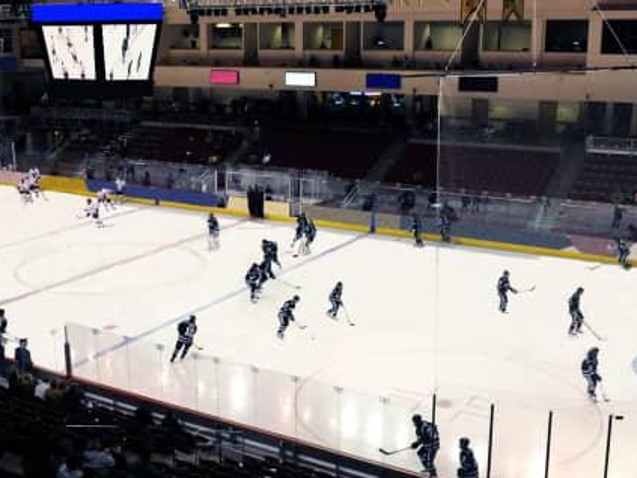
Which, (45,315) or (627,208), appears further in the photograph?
(627,208)

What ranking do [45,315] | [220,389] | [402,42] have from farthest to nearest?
[402,42]
[45,315]
[220,389]

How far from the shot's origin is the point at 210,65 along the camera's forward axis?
39.7 metres

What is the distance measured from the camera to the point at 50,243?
25684 millimetres

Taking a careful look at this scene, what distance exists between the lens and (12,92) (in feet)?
152

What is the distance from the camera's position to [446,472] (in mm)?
11874

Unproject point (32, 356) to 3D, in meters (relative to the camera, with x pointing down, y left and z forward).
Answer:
(2.13, 5.19, 15.57)

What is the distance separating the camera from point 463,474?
11148 mm

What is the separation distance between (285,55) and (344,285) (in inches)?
773

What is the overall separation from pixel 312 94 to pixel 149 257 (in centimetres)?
1731

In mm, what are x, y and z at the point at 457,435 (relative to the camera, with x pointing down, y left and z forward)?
(2809, -1969, 12921)

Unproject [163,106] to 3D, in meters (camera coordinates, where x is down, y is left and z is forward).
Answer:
(-6.35, 7.44, 41.40)

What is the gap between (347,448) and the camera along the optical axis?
11772 millimetres

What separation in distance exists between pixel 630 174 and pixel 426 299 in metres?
7.27

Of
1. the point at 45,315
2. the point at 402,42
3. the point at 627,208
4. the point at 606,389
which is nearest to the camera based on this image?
the point at 606,389

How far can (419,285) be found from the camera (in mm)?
21813

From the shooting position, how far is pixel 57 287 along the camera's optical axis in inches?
815

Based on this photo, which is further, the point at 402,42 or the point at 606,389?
the point at 402,42

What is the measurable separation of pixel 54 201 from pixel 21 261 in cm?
1053

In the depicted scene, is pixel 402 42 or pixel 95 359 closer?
pixel 95 359

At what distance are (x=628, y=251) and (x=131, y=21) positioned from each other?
14.7 m

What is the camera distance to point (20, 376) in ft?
42.7

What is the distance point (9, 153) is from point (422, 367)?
2648cm
